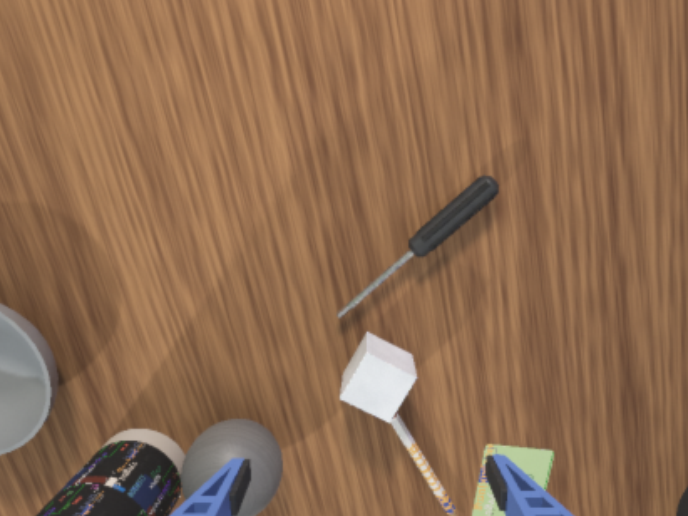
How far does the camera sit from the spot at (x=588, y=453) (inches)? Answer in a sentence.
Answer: It's about 12.6 in away.
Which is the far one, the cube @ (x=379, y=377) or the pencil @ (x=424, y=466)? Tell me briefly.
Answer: Probably the pencil.
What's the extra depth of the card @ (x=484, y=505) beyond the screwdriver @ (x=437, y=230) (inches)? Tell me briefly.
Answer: About 2.2 in further away.
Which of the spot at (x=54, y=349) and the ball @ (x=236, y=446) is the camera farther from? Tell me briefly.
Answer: the spot at (x=54, y=349)
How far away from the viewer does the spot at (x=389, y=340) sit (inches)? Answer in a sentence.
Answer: That's 12.3 in.
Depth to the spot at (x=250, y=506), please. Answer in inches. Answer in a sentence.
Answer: It's roughly 10.8 in from the lens.
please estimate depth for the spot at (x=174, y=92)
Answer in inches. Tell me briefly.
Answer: 11.3 in from the camera.
